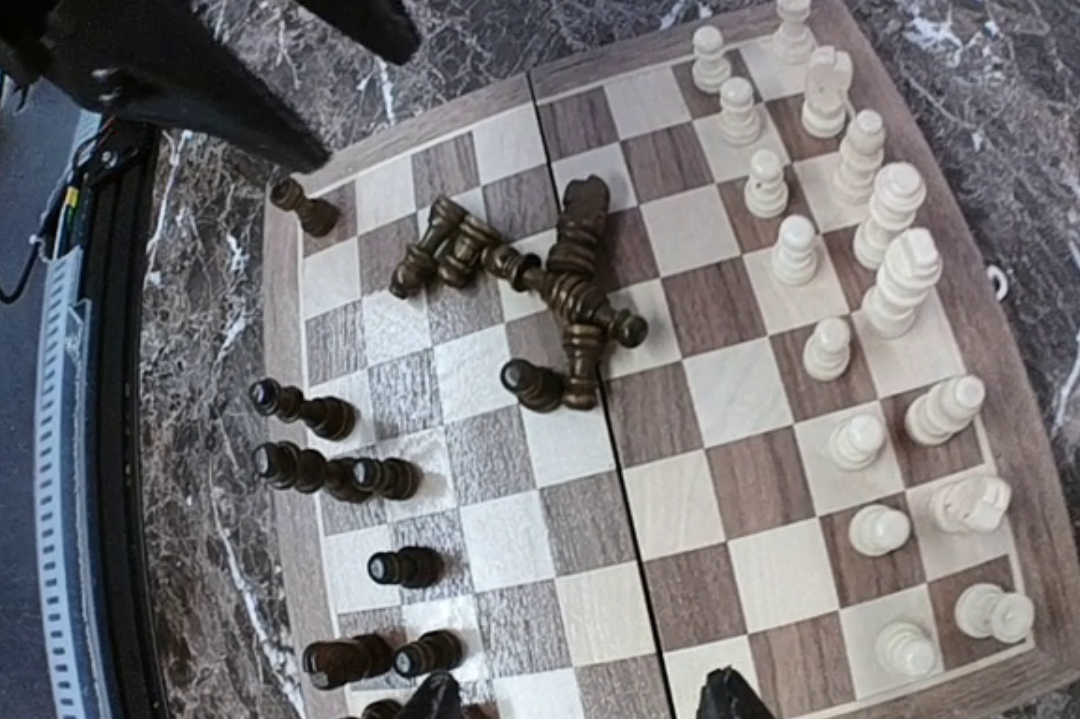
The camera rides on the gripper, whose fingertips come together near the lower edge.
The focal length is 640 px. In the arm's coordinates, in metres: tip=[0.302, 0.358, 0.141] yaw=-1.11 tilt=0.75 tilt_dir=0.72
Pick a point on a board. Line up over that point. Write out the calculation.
Board: pixel (641, 543)
Where the gripper would land: (661, 627)
Offset right in the image ≈ -0.005 m
Offset up in the image ≈ 0.027 m
Image right, in the arm's axes = (cos(yaw), sin(yaw)) = (cos(-1.11), sin(-1.11)) = (0.445, -0.896)
Image up, in the arm's axes = (-sin(yaw), cos(yaw)) = (0.896, 0.445)
Move = offset right × image right + offset up × image up = -0.005 × (0.445, -0.896) + 0.027 × (0.896, 0.445) = (0.022, 0.016) m
Target = tip + move = (0.302, 0.358) + (0.022, 0.016) = (0.324, 0.374) m
Length of the move = √(0.022² + 0.016²) = 0.027 m
Already lined up (within 0.02 m)? 0.027 ≥ 0.02, so no
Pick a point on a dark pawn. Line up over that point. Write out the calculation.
Dark pawn: pixel (416, 566)
Where the gripper would land: (661, 627)
Offset right in the image ≈ -0.081 m
Offset up in the image ≈ 0.019 m
Image right, in the arm's axes = (cos(yaw), sin(yaw)) = (cos(-1.11), sin(-1.11)) = (0.445, -0.896)
Image up, in the arm's axes = (-sin(yaw), cos(yaw)) = (0.896, 0.445)
Move = offset right × image right + offset up × image up = -0.081 × (0.445, -0.896) + 0.019 × (0.896, 0.445) = (-0.019, 0.081) m
Target = tip + move = (0.302, 0.358) + (-0.019, 0.081) = (0.283, 0.439) m
Length of the move = √((-0.019)² + 0.081²) = 0.083 m
Already lined up (within 0.02 m)? 0.083 ≥ 0.02, so no
